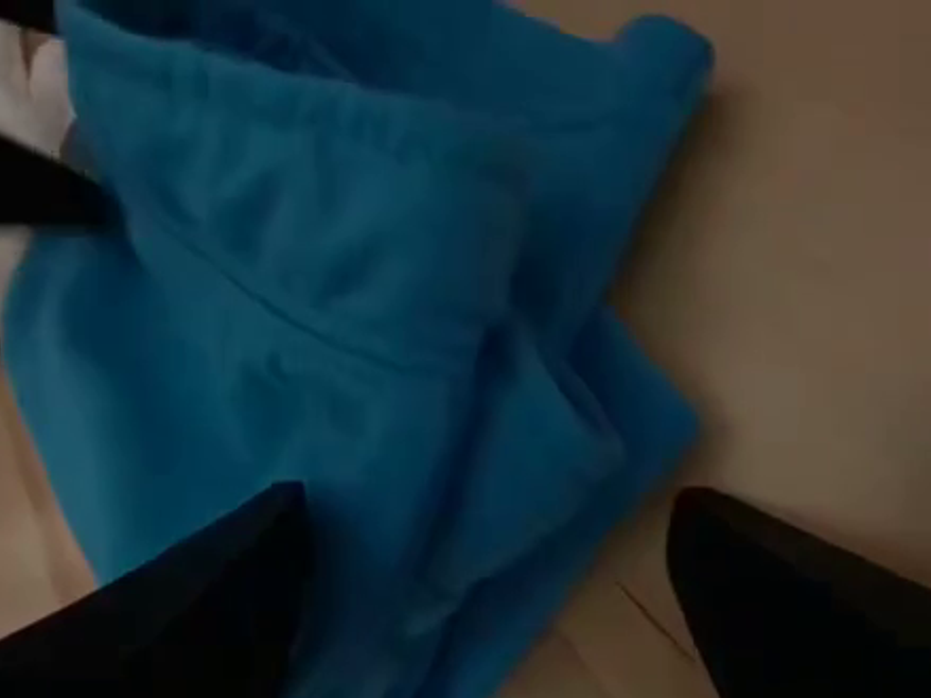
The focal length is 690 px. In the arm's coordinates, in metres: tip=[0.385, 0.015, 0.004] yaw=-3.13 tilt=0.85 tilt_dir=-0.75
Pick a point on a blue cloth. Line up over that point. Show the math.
Blue cloth: at (327, 325)
Where the gripper would land: (494, 503)
Offset right in the picture ≈ -0.016 m
Offset up in the picture ≈ 0.027 m
Picture right, in the arm's axes = (cos(yaw), sin(yaw)) = (cos(-3.13), sin(-3.13)) = (-1.000, -0.012)
Picture up, in the arm's axes = (-sin(yaw), cos(yaw)) = (0.012, -1.000)
Move = offset right × picture right + offset up × picture up = -0.016 × (-1.000, -0.012) + 0.027 × (0.012, -1.000) = (0.016, -0.027) m
Target = tip + move = (0.385, 0.015) + (0.016, -0.027) = (0.401, -0.012) m
Distance to move = √(0.016² + (-0.027)²) = 0.031 m
Lined up before moving (within 0.02 m)? 0.031 ≥ 0.02, so no
